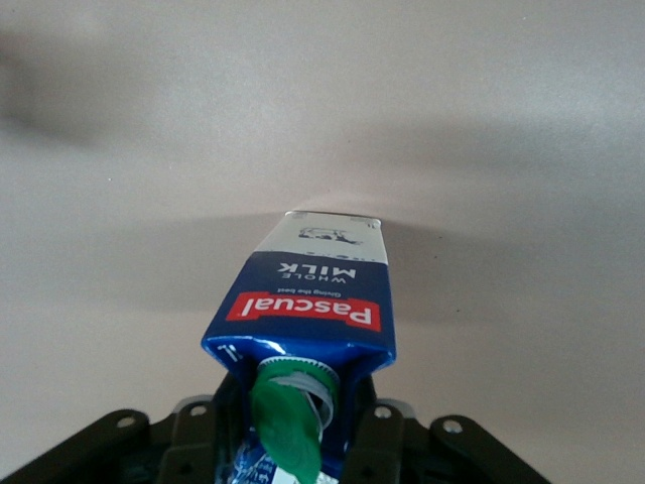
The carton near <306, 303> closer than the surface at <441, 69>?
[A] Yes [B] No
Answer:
A
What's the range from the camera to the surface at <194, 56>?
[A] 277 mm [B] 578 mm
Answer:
A
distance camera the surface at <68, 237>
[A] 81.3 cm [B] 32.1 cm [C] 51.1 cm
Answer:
B
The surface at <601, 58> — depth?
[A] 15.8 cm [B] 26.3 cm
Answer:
B
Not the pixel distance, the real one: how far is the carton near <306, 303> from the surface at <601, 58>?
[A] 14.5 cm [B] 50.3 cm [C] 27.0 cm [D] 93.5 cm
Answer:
C
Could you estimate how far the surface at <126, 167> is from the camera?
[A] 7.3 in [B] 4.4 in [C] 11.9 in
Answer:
C
